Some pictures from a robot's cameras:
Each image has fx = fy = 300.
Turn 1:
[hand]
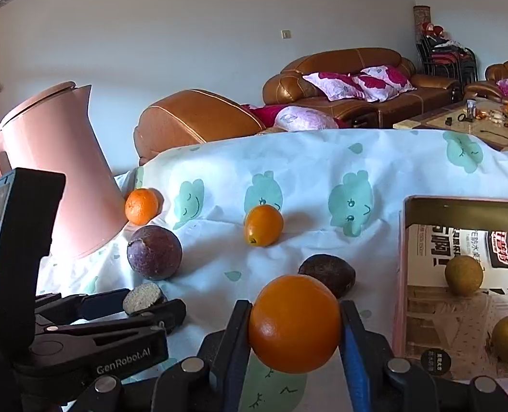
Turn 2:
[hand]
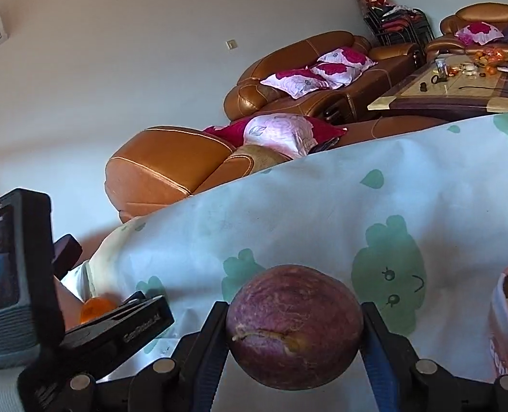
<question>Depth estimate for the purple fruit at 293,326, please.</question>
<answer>around 8.5 cm</answer>
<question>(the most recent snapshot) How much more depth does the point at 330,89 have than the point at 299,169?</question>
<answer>around 184.7 cm</answer>
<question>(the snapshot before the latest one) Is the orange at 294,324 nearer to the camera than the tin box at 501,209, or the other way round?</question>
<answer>the orange</answer>
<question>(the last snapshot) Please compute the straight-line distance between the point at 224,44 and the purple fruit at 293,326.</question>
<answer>around 282.0 cm</answer>
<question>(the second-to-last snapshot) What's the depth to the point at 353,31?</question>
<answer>around 286.0 cm</answer>
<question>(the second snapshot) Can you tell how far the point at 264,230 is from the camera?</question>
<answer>around 18.9 cm</answer>
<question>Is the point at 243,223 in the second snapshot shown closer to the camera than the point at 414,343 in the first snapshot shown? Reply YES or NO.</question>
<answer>NO</answer>
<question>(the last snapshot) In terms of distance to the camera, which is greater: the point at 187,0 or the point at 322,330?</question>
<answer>the point at 187,0</answer>
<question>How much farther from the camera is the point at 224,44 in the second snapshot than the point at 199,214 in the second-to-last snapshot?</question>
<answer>209.2 cm</answer>
